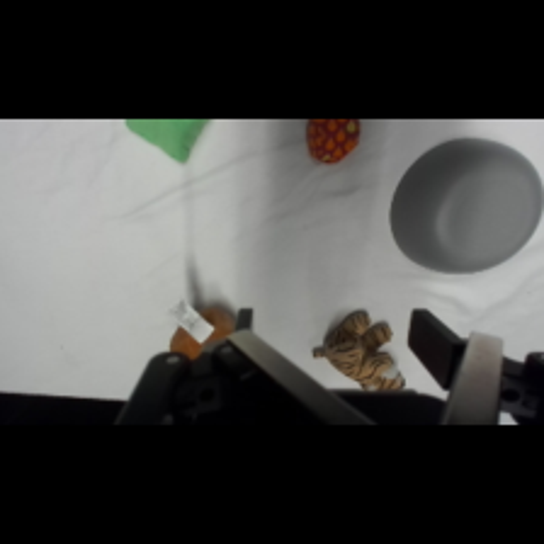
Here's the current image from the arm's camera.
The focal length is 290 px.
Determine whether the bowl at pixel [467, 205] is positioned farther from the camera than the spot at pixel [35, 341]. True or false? false
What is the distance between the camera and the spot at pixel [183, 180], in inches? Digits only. 15
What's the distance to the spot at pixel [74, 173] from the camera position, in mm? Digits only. 393
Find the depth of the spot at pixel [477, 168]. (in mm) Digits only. 321
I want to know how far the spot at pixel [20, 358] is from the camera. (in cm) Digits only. 50
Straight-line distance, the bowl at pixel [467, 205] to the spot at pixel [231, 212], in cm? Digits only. 28
